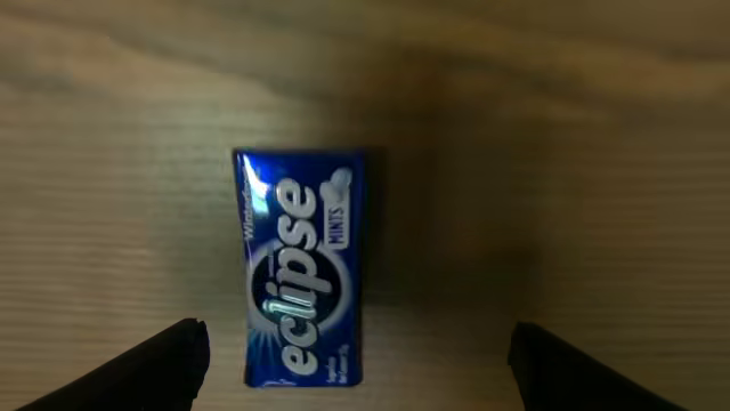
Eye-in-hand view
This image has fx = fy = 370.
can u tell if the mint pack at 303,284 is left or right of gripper Left, I think.
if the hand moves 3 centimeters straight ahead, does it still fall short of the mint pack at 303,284 No.
